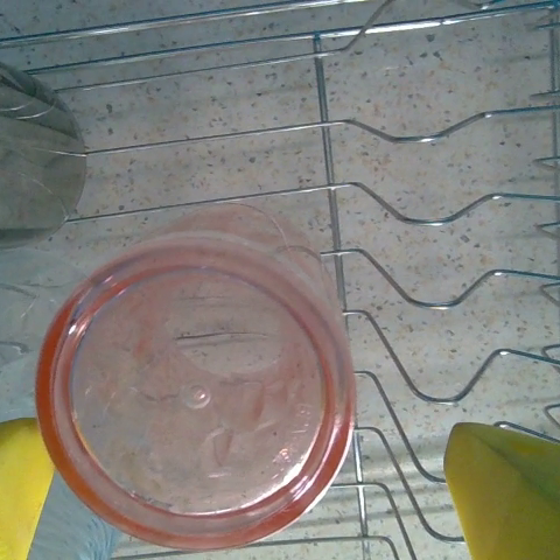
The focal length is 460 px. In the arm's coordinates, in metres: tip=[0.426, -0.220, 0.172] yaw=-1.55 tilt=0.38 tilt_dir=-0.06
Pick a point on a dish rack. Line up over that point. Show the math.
Dish rack: at (477, 323)
Going straight down, the gripper lands at: (246, 443)
Gap right in the picture ≈ 0.131 m
Gap up in the picture ≈ -0.005 m, ignoring height (the point only appears above the landing spot because of the viewpoint)
Picture right, in the arm's axes = (cos(yaw), sin(yaw)) = (cos(-1.55), sin(-1.55)) = (0.021, -1.000)
Picture up, in the arm's axes = (-sin(yaw), cos(yaw)) = (1.000, 0.021)
Move = gap right × picture right + gap up × picture up = 0.131 × (0.021, -1.000) + (-0.005) × (1.000, 0.021) = (-0.002, -0.131) m
New position = tip + move = (0.426, -0.220) + (-0.002, -0.131) = (0.424, -0.351) m
Distance to move = √((-0.002)² + (-0.131)²) = 0.131 m
Lined up before moving (within 0.02 m)? 0.131 ≥ 0.02, so no
